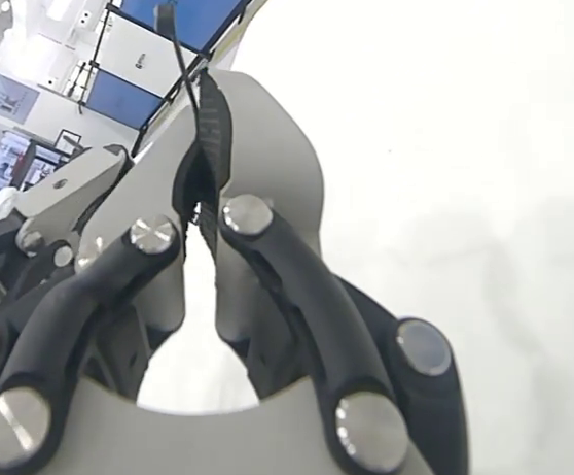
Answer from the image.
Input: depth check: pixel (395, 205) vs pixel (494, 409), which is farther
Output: Pixel (395, 205).
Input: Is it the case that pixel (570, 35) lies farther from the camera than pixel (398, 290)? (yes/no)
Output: No.
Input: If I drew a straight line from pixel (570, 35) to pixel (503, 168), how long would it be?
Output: Approximately 53 mm.
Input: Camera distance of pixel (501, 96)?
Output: Approximately 192 mm.
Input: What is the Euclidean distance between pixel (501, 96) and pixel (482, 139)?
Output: Approximately 19 mm.
